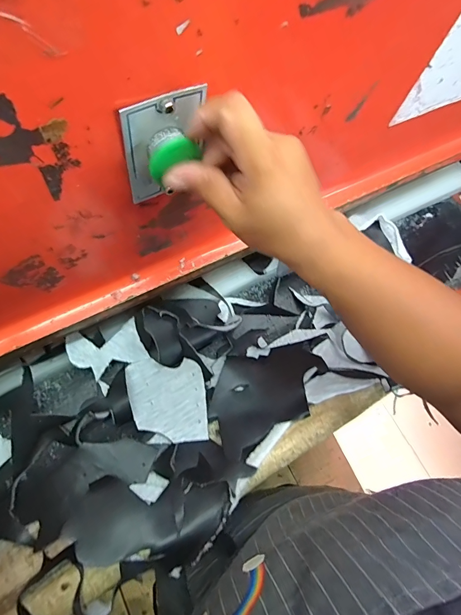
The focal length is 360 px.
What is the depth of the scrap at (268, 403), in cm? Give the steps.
Opposite edges: (221, 443), (327, 366)
Physical span ≈ 16.6 cm
Span in the image = √((327 - 221)² + (443 - 366)²) = 131 px
Distance from the camera = focal length × physical span / span in the image = 360 × 16.6 / 131 = 45.6 cm
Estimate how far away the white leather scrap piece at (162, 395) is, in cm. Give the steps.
Opposite edges: (184, 359), (184, 442)
Physical span ≈ 10.2 cm
Span in the image = 442 - 359 = 83 px
Distance from the camera = focal length × physical span / span in the image = 360 × 10.2 / 83 = 44.2 cm
